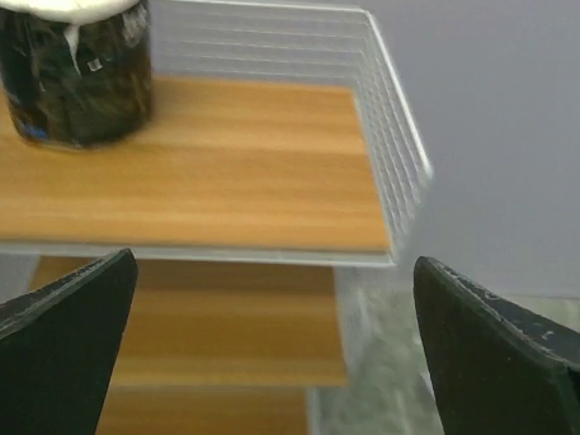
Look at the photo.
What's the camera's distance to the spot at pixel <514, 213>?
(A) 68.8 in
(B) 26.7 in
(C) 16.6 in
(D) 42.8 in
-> B
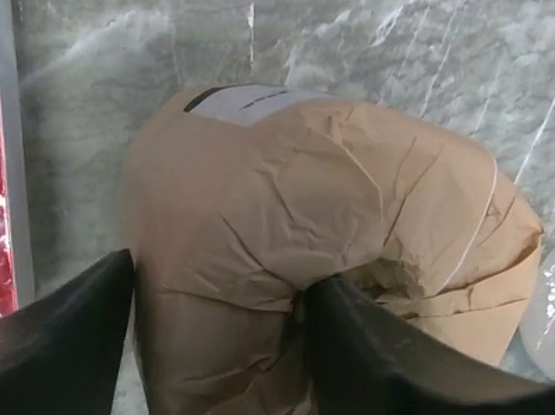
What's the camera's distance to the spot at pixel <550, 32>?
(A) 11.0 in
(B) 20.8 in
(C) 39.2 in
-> A
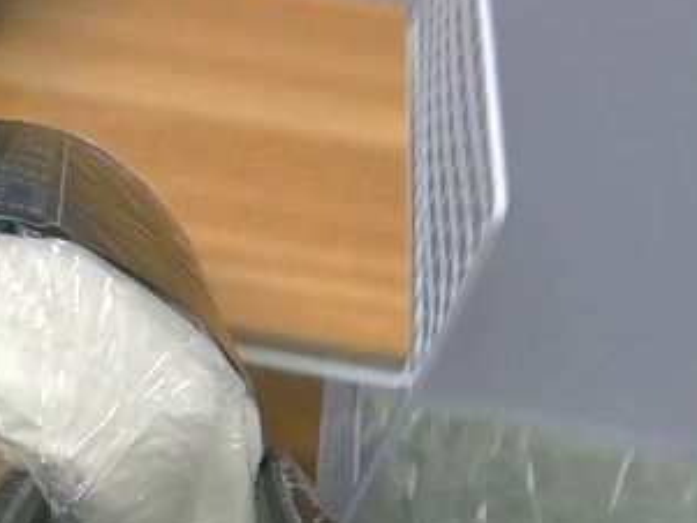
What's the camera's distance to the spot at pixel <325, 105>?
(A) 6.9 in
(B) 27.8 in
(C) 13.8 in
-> C
